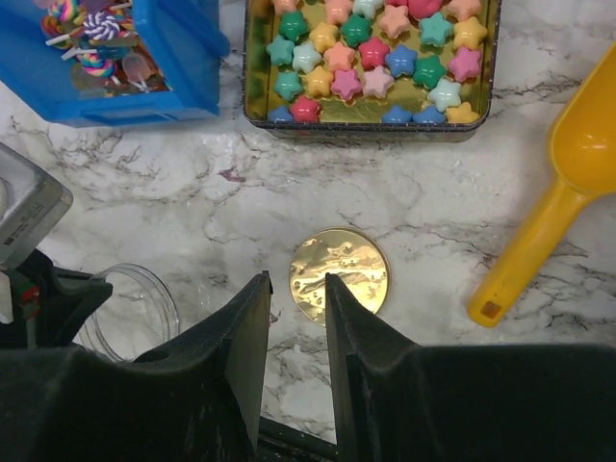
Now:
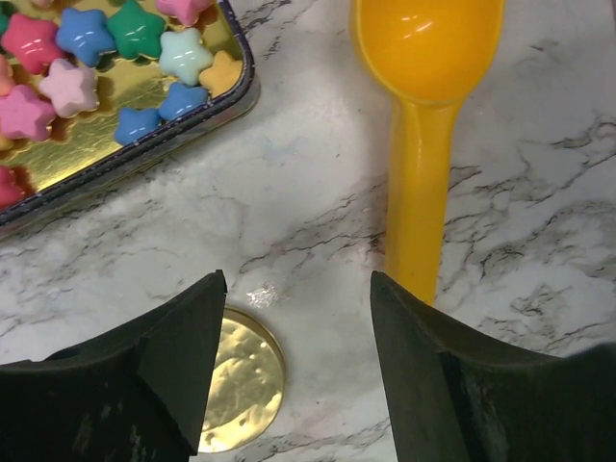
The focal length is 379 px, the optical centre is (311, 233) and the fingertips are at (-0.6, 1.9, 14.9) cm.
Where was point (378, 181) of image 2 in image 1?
[513, 223]
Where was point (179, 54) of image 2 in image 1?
[443, 92]
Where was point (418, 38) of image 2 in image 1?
[590, 150]
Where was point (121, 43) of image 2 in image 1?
[417, 73]
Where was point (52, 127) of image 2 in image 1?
[352, 96]
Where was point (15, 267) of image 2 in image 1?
[281, 155]
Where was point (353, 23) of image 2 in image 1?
[555, 123]
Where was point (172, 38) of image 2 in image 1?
[445, 83]
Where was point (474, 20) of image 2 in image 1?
out of view
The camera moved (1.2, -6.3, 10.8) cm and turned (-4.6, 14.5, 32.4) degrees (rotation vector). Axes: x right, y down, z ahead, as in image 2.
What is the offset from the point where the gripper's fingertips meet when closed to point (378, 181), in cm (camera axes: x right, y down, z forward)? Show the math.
In image 1: (513, 223)
Lens distortion: small
Corrected for the turn = (513, 223) rotated by (4.6, -14.5, -32.4) degrees = (368, 122)
Shift in y = 122 - 181 = -59 px
Pixels from centre = 122 - 233 = -111 px
Depth = (focal length × move down - pixels from centre × move ahead) / shift = (379 × (-6.3) - (-111) × 10.8) / (-59) = (-2387.7 - (-1198.8)) / (-59) = -1188.9 / (-59) = 20.2 cm
Right of the camera = (x - centre x) × depth / focal length = (378 - 311) × 20.2 / 379 = 3.6 cm
Down from the camera = (y - centre y) × depth / focal length = (181 - 233) × 20.2 / 379 = -2.8 cm
From the fingertips = (right, down, depth) - fingertips = (3.6, -2.8, 20.2) - (-0.6, 1.9, 14.9) = (4.2, -4.7, 5.3) cm
Between the fingers? no
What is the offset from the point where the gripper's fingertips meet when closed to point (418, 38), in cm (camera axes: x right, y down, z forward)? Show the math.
In image 1: (590, 150)
Lens distortion: small, but there's too little parallax to triangulate reliably
Estimated depth ≈ 14.9 cm
Right of the camera ≈ 4.3 cm
Down from the camera ≈ -7.8 cm
From the fingertips = (right, down, depth) - fingertips = (4.3, -7.8, 14.9) - (-0.6, 1.9, 14.9) = (4.9, -9.7, 0.0) cm
Between the fingers? no
